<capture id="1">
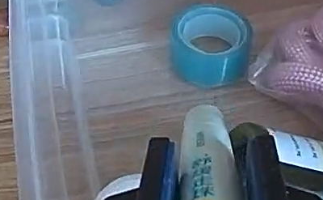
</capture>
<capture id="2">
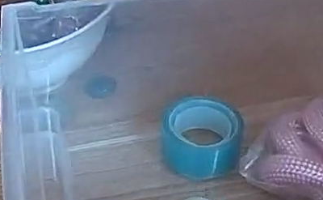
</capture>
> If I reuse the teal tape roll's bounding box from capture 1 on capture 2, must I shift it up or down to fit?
Down.
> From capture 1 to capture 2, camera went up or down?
Up.
